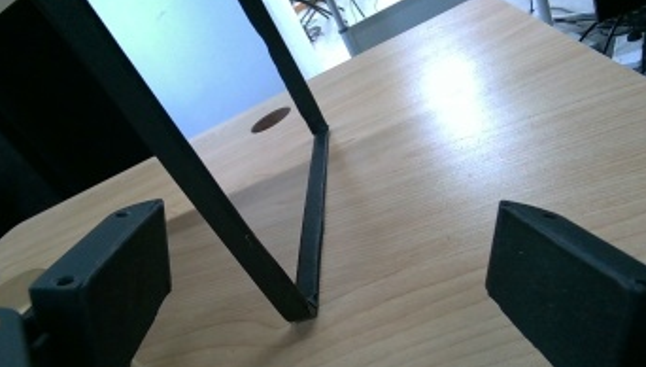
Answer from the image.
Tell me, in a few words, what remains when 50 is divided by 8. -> A remainder of 2
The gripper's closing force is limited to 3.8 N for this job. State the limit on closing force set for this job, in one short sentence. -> The closing force is limited to 3.8 N.
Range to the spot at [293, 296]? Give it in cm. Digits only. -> 16.8
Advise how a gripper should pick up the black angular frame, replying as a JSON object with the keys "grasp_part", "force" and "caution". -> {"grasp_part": "one of the thin straight bars, with a jaw on each side", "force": "gentle but firm", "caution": "lift slowly so the frame does not tip or scrape the surface"}
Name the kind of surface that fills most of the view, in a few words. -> A light wood-grain tabletop
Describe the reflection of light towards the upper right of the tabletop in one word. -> Bright
